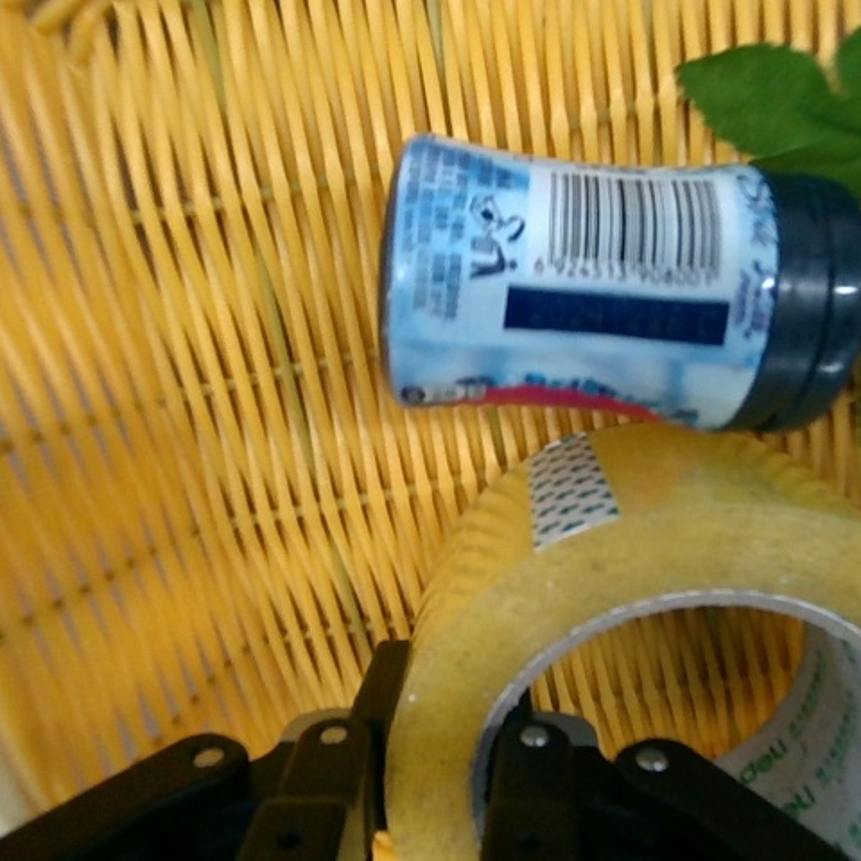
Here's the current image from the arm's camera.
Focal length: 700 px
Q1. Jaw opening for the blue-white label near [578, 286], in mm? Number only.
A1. 42

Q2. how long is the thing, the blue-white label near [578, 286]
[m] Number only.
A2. 0.063

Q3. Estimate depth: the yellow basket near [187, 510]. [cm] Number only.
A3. 17.0

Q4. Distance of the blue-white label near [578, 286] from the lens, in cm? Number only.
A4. 11.2

